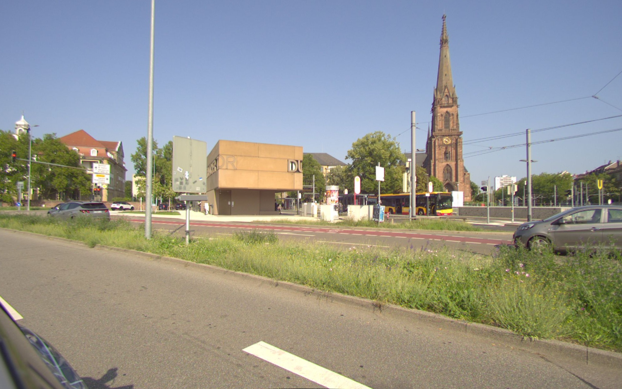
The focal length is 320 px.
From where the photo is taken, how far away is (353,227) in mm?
18391

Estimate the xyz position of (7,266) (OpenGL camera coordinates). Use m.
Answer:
(-6.97, -1.66, -7.55)

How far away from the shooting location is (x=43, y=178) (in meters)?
79.0

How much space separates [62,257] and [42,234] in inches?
273

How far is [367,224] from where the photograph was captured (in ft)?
60.8

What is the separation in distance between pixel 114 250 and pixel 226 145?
24330mm

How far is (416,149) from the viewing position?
2059 centimetres

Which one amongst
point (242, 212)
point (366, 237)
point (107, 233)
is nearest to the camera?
point (107, 233)

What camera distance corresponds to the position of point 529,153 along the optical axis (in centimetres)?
2492

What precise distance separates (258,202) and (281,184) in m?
4.32

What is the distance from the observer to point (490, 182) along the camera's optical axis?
26416 mm

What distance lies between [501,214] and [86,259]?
44143 mm

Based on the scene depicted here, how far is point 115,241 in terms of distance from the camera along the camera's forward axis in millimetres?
9829

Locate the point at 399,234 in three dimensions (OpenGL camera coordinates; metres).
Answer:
(4.41, -1.89, -15.23)

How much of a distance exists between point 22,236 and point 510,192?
33.2 m

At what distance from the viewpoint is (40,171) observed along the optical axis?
255 feet

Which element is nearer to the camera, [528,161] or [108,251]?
[108,251]

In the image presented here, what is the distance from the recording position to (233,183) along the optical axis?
32854 mm

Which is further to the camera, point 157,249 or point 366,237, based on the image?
point 366,237

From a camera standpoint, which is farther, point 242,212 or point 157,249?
point 242,212

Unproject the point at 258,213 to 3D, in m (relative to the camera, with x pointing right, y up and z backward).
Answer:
(-5.53, -2.20, -37.34)

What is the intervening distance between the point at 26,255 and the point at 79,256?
1738mm

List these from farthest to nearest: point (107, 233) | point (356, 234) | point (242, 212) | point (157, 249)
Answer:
point (242, 212) → point (356, 234) → point (107, 233) → point (157, 249)
